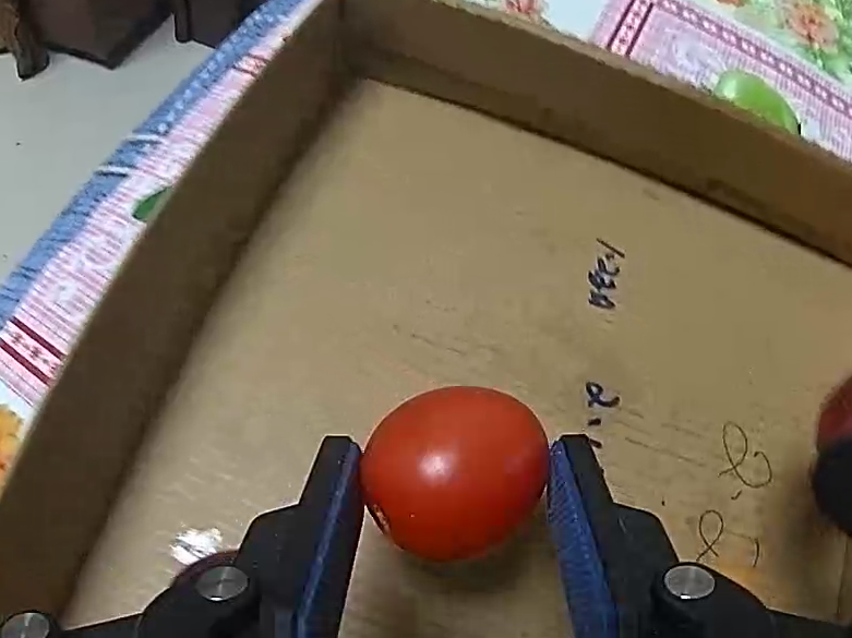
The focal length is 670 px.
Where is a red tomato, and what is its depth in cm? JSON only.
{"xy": [453, 469], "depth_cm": 10.4}
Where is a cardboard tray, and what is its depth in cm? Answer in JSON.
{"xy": [398, 218], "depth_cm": 18.9}
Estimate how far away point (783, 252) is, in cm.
20.3
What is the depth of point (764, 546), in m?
0.154
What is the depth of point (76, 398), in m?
0.125
